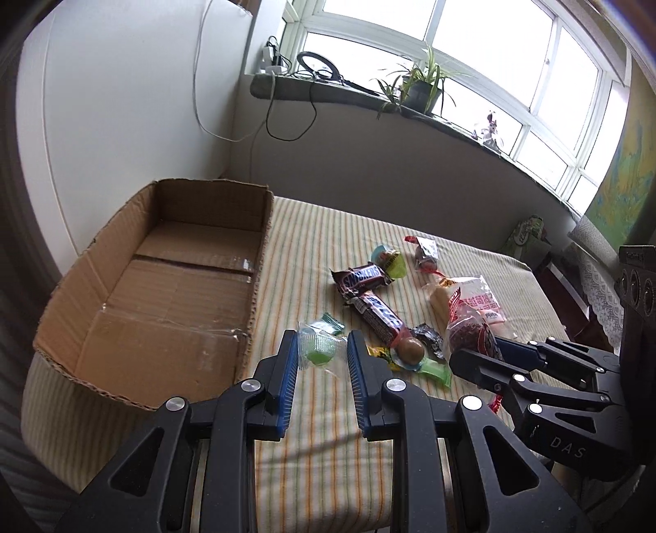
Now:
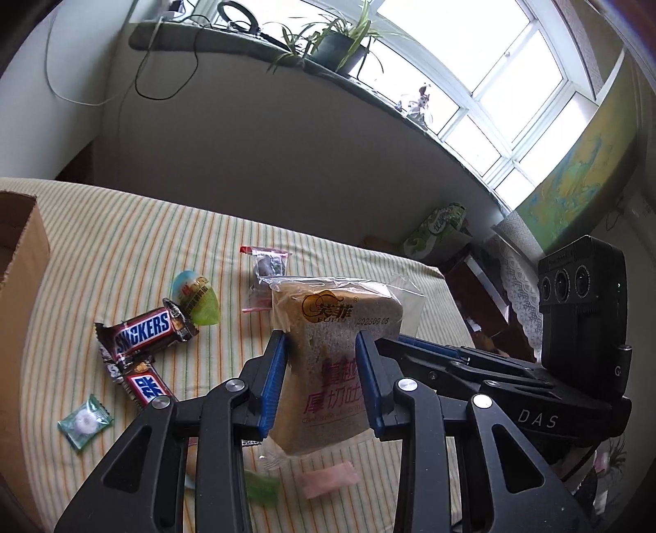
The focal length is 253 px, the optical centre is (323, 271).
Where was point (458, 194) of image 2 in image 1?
[534, 207]
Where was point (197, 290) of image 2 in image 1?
[391, 255]
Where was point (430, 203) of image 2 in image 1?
[513, 218]
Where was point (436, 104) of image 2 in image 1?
[503, 127]
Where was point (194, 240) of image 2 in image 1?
[371, 234]
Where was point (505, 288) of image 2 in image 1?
[585, 292]
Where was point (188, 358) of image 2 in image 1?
[388, 295]
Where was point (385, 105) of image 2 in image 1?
[464, 136]
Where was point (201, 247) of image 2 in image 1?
[378, 238]
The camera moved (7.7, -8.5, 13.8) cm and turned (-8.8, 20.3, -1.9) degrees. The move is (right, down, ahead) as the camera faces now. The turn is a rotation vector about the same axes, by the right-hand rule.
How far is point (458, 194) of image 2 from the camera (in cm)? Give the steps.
In image 1: (534, 207)
Lens distortion: too large to triangulate
Depth: about 83.1 cm
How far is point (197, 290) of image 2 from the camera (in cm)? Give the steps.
In image 1: (391, 255)
Lens distortion: too large to triangulate
Depth: about 18.5 cm
